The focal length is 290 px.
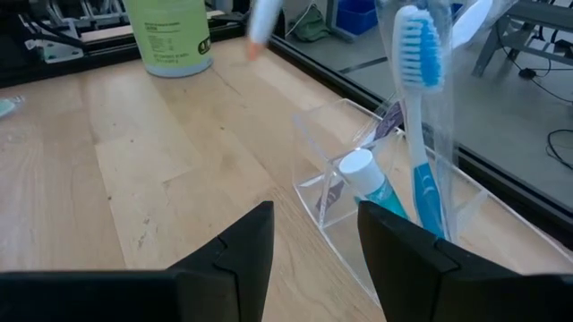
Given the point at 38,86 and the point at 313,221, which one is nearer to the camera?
the point at 313,221

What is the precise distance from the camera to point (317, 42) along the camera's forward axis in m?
2.703

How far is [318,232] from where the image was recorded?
0.241 m

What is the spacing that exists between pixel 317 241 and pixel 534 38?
3049 millimetres

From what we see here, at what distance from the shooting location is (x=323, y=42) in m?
2.704

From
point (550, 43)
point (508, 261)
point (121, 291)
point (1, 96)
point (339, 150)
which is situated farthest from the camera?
point (550, 43)

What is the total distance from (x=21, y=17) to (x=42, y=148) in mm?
227

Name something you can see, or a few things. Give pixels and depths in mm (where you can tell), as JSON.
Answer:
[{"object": "cup", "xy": [345, 233], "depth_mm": 240}, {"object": "toothbrush", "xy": [414, 121]}]

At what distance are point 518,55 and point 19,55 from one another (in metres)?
3.210

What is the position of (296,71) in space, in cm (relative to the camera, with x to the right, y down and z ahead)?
(1.4, -14.4, 45.6)

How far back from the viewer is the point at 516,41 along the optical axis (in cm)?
221.3

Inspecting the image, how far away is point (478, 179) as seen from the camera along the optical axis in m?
0.275

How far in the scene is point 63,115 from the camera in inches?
14.11

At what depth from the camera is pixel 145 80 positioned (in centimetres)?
42.9

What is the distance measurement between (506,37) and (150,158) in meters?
2.790

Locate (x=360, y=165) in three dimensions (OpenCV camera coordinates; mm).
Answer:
(44, 1, 176)

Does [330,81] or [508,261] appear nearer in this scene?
[508,261]

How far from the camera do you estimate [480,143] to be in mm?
1631
